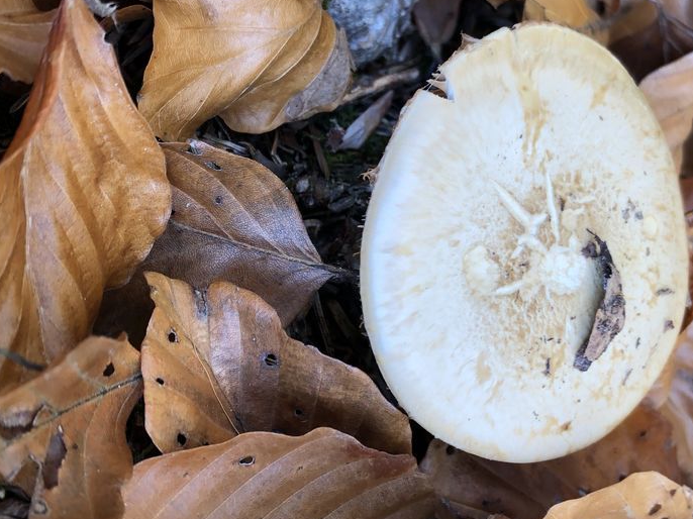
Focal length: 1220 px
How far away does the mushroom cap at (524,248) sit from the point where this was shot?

~22.8 centimetres

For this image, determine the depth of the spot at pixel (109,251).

~21.7 centimetres

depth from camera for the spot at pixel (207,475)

~21.3 centimetres

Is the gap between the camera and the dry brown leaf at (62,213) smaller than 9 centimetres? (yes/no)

No

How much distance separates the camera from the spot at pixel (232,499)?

~21.5 centimetres

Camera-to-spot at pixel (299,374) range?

~22.9 centimetres

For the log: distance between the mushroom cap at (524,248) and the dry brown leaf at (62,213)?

~8.4 centimetres

